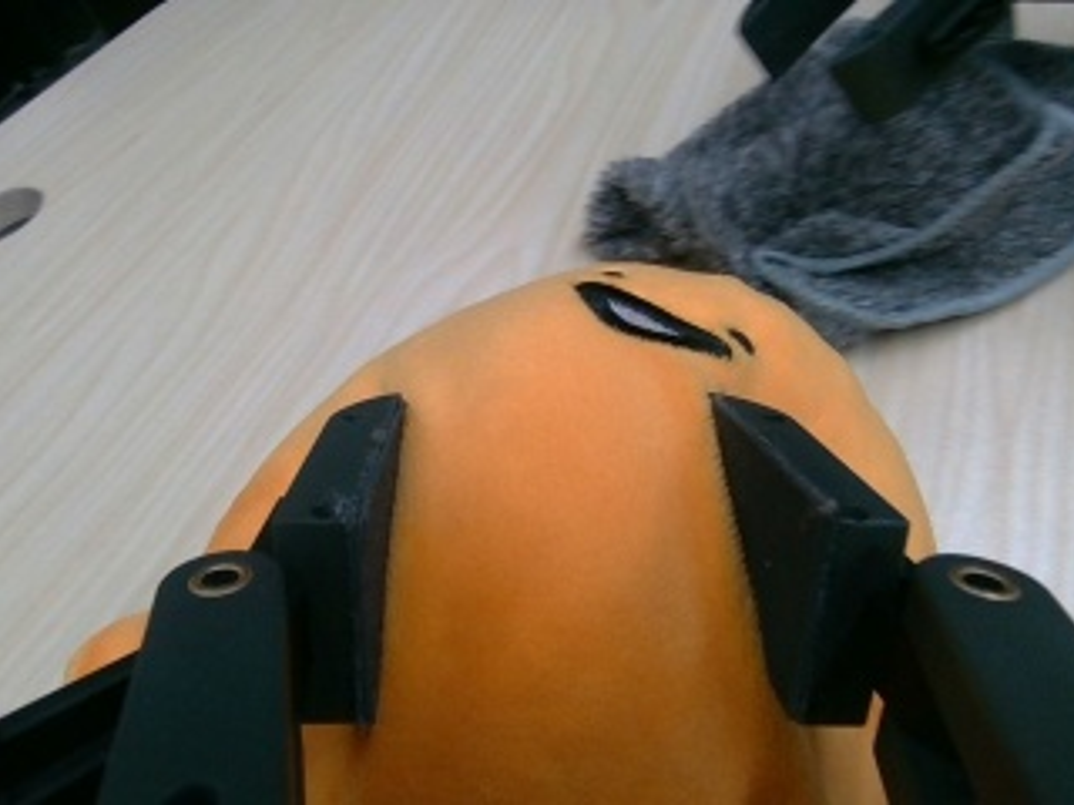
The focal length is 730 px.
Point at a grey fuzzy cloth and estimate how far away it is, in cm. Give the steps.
Position in the image: (897, 223)
Edge pixels: (806, 59), (962, 313)
Apparent size = sqrt((962 - 806)^2 + (313 - 59)^2) = 298 px
Actual size ≈ 9.4 cm
Distance from the camera = focal length * actual size / apparent size = 730 * 9.4 / 298 = 23.0 cm
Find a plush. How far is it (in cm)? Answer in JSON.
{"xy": [575, 689], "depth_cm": 8.0}
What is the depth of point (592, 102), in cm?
34.5
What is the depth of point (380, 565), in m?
0.085
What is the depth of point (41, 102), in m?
0.460
